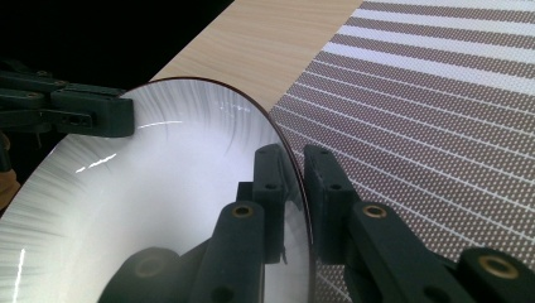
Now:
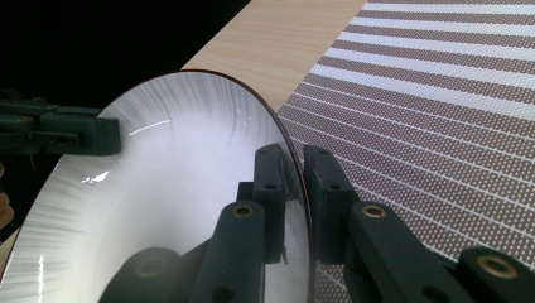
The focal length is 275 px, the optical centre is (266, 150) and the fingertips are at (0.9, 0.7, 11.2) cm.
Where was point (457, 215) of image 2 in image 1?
[454, 213]
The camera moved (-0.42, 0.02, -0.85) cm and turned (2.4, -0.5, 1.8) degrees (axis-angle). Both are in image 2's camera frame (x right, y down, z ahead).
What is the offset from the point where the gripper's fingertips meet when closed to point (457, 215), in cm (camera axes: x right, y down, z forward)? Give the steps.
Match in image 1: (454, 213)
Lens distortion: small
Corrected for the turn = (454, 213) rotated by (-2.4, 0.5, -1.8) degrees = (462, 220)
Disparity in x = 462 − 457 = 5 px, too small to triangulate
Depth by eye ≈ 13.3 cm
Right of the camera = (x − centre x) × depth / focal length = (457 − 266) × 13.3 / 275 = 9.2 cm
Down from the camera = (y − centre y) × depth / focal length = (215 − 150) × 13.3 / 275 = 3.1 cm
From the fingertips = (right, down, depth) − fingertips = (9.2, 3.1, 13.3) − (0.9, 0.7, 11.2) = (8.3, 2.4, 2.1) cm
Between the fingers? no
